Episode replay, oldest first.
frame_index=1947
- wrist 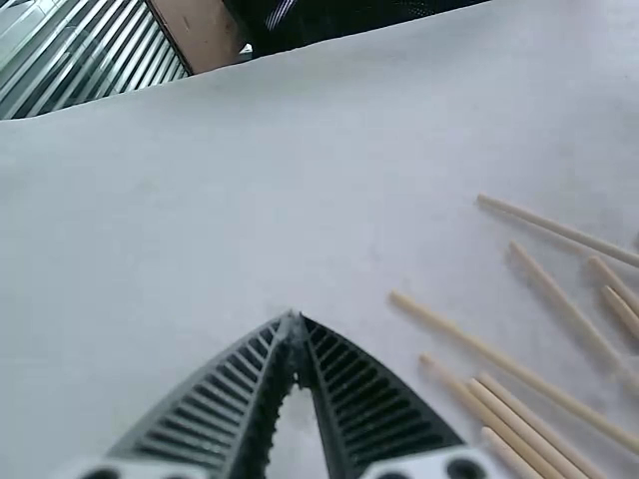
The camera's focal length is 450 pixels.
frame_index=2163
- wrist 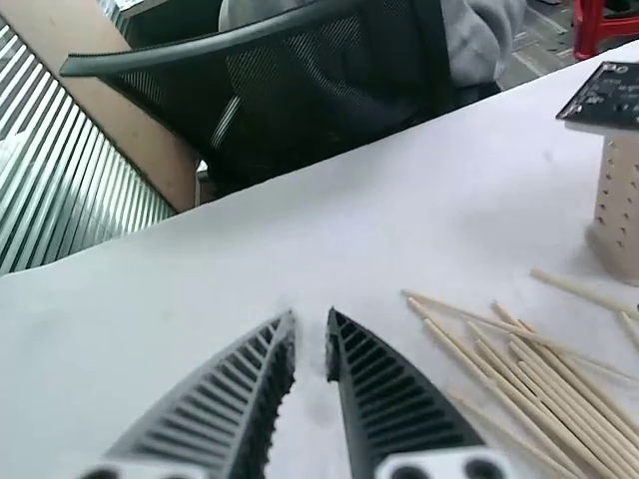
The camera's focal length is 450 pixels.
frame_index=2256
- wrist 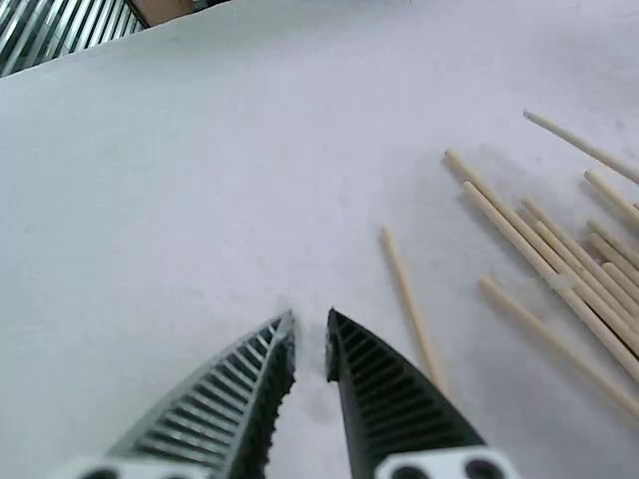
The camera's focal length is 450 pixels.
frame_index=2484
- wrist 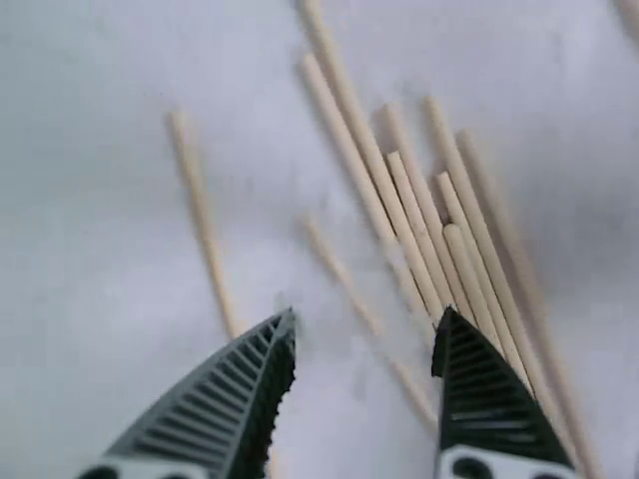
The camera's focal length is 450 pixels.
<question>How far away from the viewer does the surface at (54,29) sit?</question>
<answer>roughly 15.8 cm</answer>
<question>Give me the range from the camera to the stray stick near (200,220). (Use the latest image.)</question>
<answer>roughly 17.3 cm</answer>
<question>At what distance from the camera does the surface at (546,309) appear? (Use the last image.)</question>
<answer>roughly 18.3 cm</answer>
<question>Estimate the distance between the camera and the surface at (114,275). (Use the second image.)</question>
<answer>roughly 56.0 cm</answer>
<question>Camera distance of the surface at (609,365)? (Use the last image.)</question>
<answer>roughly 18.9 cm</answer>
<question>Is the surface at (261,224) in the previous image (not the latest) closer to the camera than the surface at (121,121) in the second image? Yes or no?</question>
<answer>yes</answer>
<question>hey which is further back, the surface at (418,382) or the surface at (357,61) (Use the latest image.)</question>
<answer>the surface at (418,382)</answer>
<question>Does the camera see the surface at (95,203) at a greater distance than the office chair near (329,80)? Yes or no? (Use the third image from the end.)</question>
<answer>yes</answer>
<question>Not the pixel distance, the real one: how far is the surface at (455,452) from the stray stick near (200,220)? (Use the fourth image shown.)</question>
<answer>roughly 12.6 cm</answer>
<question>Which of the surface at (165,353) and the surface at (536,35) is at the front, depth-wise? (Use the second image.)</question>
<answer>the surface at (165,353)</answer>
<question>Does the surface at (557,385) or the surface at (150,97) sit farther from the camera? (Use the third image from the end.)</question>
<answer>the surface at (150,97)</answer>
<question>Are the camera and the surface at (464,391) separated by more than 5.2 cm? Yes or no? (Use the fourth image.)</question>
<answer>yes</answer>
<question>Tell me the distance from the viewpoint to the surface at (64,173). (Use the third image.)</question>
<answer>roughly 37.1 cm</answer>
